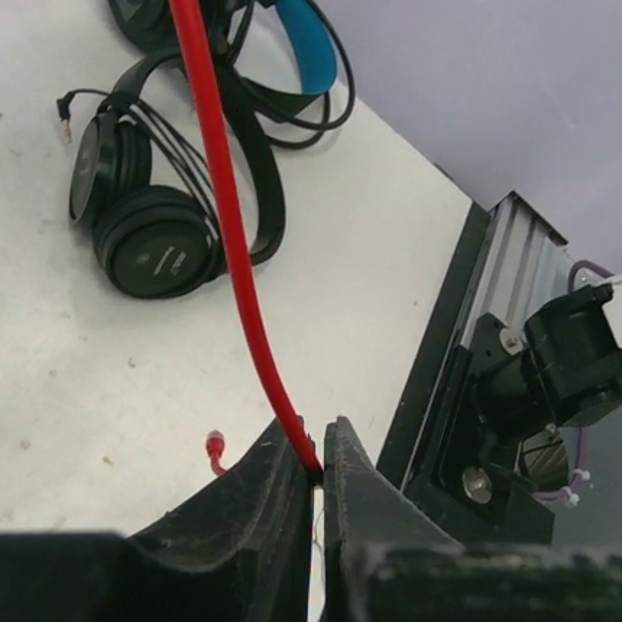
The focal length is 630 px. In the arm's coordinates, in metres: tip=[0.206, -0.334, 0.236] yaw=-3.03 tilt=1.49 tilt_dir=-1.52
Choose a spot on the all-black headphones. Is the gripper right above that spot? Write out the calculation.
All-black headphones: at (151, 223)
Spot straight below the gripper: (78, 596)
Offset right in the image ≈ -0.020 m (as if seen from straight overhead; perspective puts the point's pixel right of the landing spot)
Offset up in the image ≈ 0.185 m
Image right, in the arm's axes = (cos(yaw), sin(yaw)) = (cos(-3.03), sin(-3.03)) = (-0.994, -0.111)
Image up, in the arm's axes = (-sin(yaw), cos(yaw)) = (0.111, -0.994)
Move = offset right · image right + offset up · image up = -0.020 · (-0.994, -0.111) + 0.185 · (0.111, -0.994) = (0.040, -0.182) m
New position = tip + move = (0.206, -0.334) + (0.040, -0.182) = (0.246, -0.516) m
Length of the move = √(0.040² + (-0.182)²) = 0.186 m
Lined up (within 0.02 m)? 0.186 ≥ 0.02, so no
